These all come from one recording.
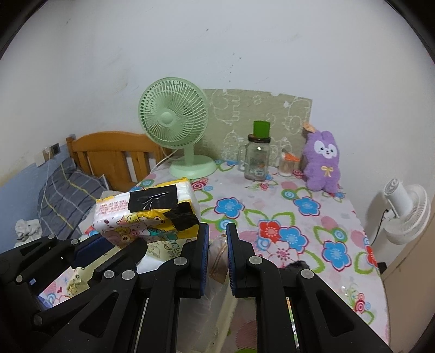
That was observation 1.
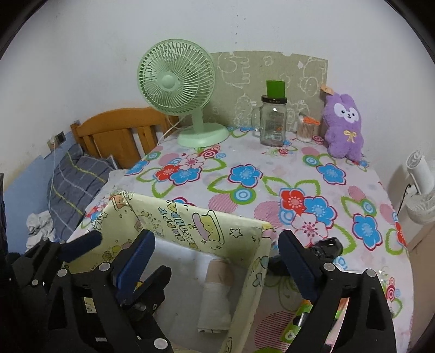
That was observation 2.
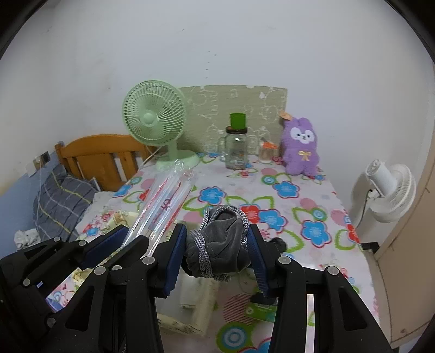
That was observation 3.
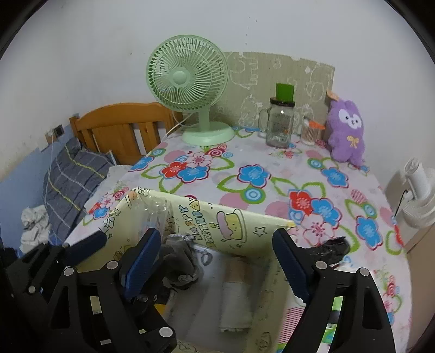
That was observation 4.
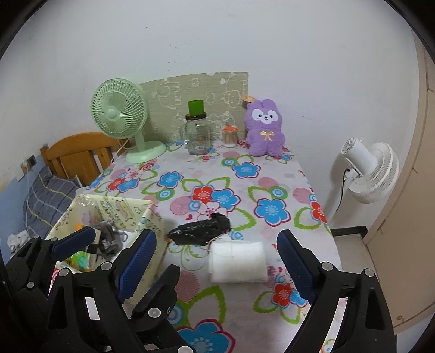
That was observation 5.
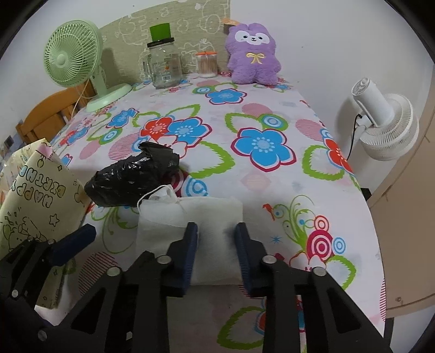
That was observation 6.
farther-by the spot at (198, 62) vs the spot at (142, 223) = 26 cm
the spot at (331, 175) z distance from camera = 17 cm
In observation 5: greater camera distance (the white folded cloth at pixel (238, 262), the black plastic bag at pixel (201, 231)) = the black plastic bag
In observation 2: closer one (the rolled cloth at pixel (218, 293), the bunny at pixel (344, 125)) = the rolled cloth
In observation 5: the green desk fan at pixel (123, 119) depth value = 44 cm
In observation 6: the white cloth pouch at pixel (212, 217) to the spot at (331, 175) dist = 15 cm
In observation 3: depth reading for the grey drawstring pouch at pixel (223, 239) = 12 cm
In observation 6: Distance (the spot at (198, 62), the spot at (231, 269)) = 50 cm
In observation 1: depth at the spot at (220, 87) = 55 cm
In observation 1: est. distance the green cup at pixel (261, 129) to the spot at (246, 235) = 31 cm
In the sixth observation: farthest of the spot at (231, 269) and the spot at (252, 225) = the spot at (252, 225)
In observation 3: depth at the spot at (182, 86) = 58 cm
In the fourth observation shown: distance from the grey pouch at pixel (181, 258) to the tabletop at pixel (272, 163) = 33 cm
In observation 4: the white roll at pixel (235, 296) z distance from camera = 16 cm
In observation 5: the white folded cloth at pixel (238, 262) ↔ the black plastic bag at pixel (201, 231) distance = 8 cm
